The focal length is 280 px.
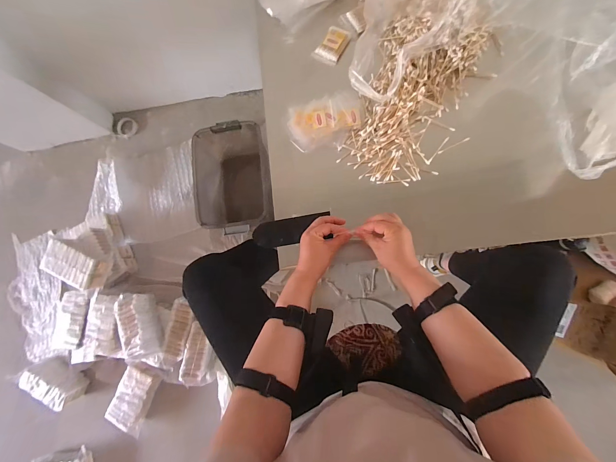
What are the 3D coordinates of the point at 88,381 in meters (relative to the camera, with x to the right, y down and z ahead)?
(-0.846, 0.580, 1.083)

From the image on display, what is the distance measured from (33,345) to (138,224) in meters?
0.626

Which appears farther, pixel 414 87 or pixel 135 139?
pixel 135 139

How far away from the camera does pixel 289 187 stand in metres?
0.644

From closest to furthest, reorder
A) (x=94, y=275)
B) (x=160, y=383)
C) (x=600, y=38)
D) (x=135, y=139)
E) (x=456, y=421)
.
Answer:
(x=456, y=421), (x=600, y=38), (x=94, y=275), (x=160, y=383), (x=135, y=139)

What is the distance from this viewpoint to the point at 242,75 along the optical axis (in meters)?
1.150

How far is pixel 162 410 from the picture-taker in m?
1.030

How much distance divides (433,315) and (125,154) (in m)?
1.354

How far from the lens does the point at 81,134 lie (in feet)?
4.625

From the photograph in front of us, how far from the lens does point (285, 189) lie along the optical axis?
2.108 feet

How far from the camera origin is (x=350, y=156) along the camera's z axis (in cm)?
62.8

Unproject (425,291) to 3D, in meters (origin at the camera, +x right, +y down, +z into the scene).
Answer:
(0.189, 0.097, 0.451)

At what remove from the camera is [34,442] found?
40.24 inches

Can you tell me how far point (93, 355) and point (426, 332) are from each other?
3.746ft

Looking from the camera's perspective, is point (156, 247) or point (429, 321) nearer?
point (429, 321)

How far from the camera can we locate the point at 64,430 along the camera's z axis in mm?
1065

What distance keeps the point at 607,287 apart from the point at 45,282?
2.059 meters

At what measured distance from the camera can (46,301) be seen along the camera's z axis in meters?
1.155

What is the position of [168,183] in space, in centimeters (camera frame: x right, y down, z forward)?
(-57.3, -19.5, 115.7)

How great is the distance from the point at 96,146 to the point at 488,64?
4.683 feet

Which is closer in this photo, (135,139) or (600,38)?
(600,38)

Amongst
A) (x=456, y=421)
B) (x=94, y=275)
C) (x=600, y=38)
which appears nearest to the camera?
(x=456, y=421)

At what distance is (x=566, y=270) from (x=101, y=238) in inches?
52.75
